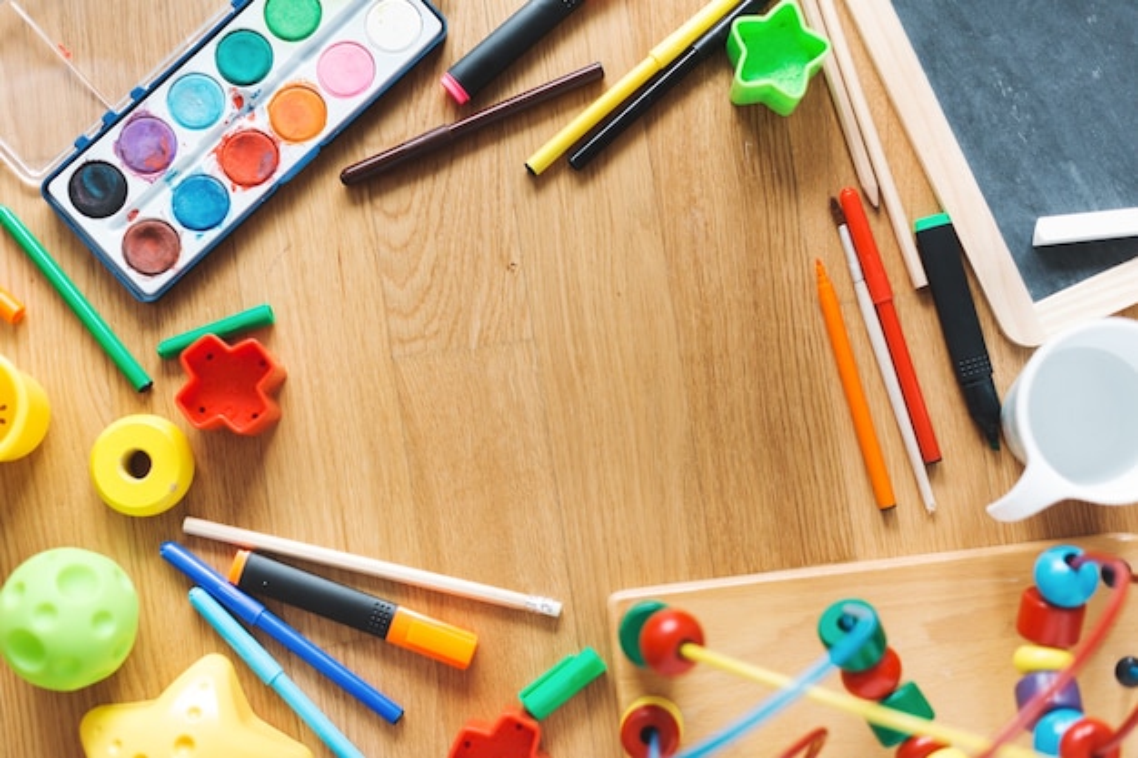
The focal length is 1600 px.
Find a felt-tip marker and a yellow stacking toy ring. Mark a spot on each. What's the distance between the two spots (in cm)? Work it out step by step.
Felt-tip marker: pixel (353, 608), depth ~ 77.0 cm
Yellow stacking toy ring: pixel (142, 466), depth ~ 78.5 cm
Gap across the image ~ 12.5 cm
Depth gap = 78.5 - 77.0 = 1.5 cm
Total distance = sqrt(gap across the image**2 + depth gap**2) = sqrt(12.5**2 + 1.5**2) = 12.6 cm
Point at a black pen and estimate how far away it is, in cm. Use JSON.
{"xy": [958, 320], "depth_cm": 77.0}
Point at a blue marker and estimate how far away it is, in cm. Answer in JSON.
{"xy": [279, 629], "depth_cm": 77.2}
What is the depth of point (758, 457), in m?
0.78
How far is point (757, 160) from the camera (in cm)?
78.1
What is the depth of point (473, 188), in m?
0.78
